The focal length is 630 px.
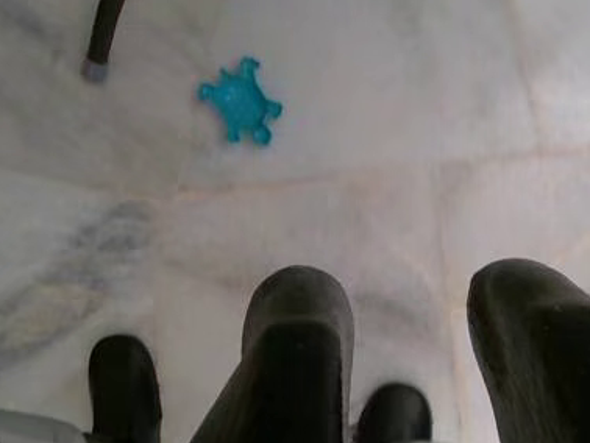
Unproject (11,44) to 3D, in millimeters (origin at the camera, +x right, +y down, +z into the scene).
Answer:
(-302, -188, 703)

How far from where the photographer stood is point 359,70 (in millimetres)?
644

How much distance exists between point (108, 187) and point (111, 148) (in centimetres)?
4.1

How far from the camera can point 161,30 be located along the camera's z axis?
676mm

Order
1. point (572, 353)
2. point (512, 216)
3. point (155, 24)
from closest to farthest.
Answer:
1. point (572, 353)
2. point (512, 216)
3. point (155, 24)

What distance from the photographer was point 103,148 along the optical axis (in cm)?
67.1

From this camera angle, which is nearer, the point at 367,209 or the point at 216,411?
the point at 216,411

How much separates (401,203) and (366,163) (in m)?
0.054

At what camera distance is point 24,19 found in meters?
0.704

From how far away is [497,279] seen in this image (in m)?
0.091

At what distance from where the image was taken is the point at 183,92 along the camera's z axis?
665mm

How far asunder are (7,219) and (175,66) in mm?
240

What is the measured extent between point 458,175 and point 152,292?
13.04 inches

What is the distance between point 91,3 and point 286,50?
21.5cm

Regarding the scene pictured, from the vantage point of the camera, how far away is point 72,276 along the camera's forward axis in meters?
0.663

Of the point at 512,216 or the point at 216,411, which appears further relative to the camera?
the point at 512,216

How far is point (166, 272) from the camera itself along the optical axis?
648 millimetres

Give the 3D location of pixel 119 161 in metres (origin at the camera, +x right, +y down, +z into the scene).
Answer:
(-0.181, -0.061, 0.667)

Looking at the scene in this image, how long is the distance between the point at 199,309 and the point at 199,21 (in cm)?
29.8

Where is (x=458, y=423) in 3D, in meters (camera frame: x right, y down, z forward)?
(0.160, 0.198, 0.593)

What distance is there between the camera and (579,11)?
0.627 m

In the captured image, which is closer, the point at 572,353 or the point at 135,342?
the point at 572,353

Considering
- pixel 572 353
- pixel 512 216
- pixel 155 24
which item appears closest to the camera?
pixel 572 353
